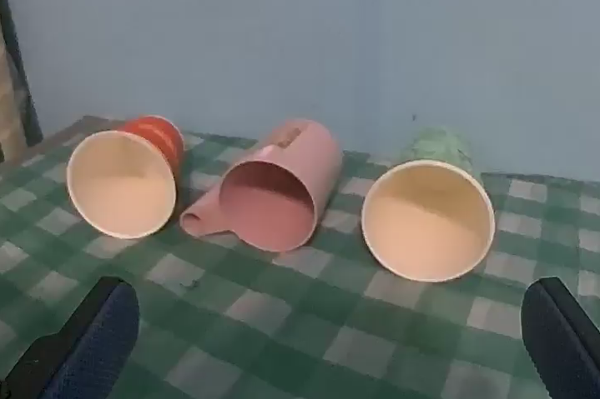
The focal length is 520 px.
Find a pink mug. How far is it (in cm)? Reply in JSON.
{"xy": [270, 197], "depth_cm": 39.8}
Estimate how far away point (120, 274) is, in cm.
33.2
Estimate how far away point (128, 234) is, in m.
0.37
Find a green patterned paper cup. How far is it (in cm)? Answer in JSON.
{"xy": [428, 216], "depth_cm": 38.0}
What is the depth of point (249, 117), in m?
0.54
